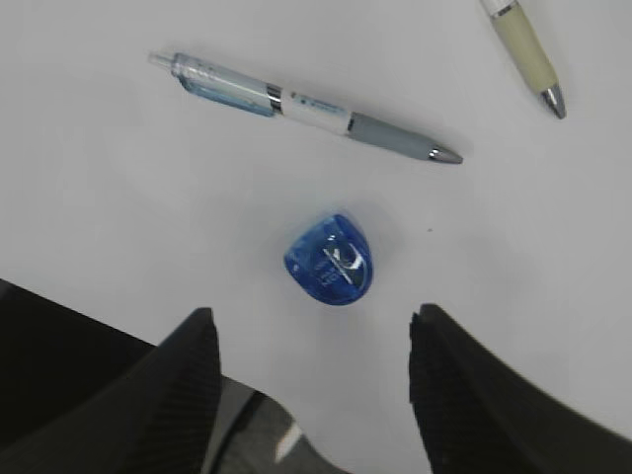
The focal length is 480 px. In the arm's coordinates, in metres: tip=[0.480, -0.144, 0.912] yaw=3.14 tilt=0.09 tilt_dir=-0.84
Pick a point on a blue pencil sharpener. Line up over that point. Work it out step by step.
Blue pencil sharpener: pixel (330, 258)
Going straight down, the gripper lands at: (324, 181)
Gap right in the picture: about 0.003 m
Gap up in the picture: about -0.032 m
Picture right, in the arm's axes = (cos(yaw), sin(yaw)) = (cos(3.14), sin(3.14)) = (-1.000, 0.002)
Picture up, in the arm's axes = (-sin(yaw), cos(yaw)) = (-0.002, -1.000)
Move = gap right * picture right + gap up * picture up = 0.003 * (-1.000, 0.002) + (-0.032) * (-0.002, -1.000) = (-0.003, 0.032) m
New position = tip + move = (0.480, -0.144) + (-0.003, 0.032) = (0.477, -0.112) m
Length of the move = sqrt((-0.003)^2 + 0.032^2) = 0.032 m
Lined up before moving (within 0.02 m)? 0.032 >= 0.02, so no
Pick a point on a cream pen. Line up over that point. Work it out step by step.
Cream pen: pixel (524, 44)
Going straight down, the gripper lands at: (324, 181)
Gap right in the picture: about 0.085 m
Gap up in the picture: about 0.063 m
Picture right, in the arm's axes = (cos(yaw), sin(yaw)) = (cos(3.14), sin(3.14)) = (-1.000, 0.002)
Picture up, in the arm's axes = (-sin(yaw), cos(yaw)) = (-0.002, -1.000)
Move = gap right * picture right + gap up * picture up = 0.085 * (-1.000, 0.002) + 0.063 * (-0.002, -1.000) = (-0.085, -0.063) m
New position = tip + move = (0.480, -0.144) + (-0.085, -0.063) = (0.395, -0.207) m
Length of the move = sqrt((-0.085)^2 + (-0.063)^2) = 0.106 m
Lined up before moving (within 0.02 m)? 0.106 >= 0.02, so no
